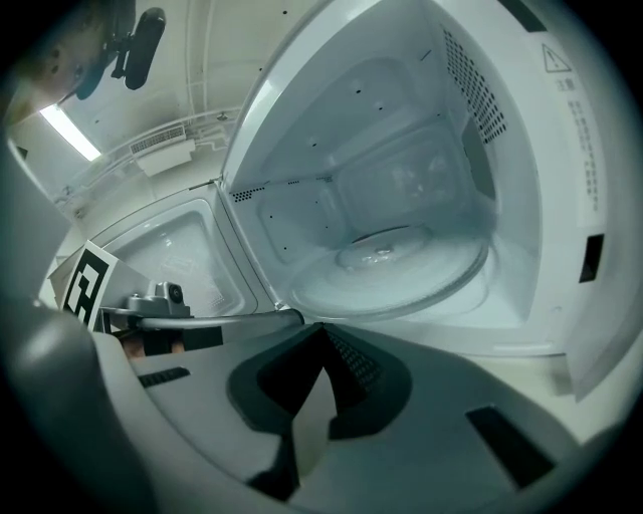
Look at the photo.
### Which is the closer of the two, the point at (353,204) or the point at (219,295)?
The point at (219,295).

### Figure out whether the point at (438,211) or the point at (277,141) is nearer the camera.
The point at (277,141).

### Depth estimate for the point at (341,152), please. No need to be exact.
27 cm.

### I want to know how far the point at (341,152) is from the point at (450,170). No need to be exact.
21 cm.

